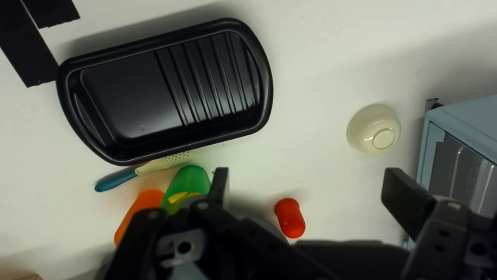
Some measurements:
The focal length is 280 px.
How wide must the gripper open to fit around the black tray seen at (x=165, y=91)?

Somewhere near 15.2 centimeters.

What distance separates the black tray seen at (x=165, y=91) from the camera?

It's roughly 37.6 centimeters from the lens.

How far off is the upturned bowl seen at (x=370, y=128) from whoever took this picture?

Somewhere near 41.5 centimeters.

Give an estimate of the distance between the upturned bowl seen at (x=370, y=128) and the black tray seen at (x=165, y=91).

29.4 centimeters or so.

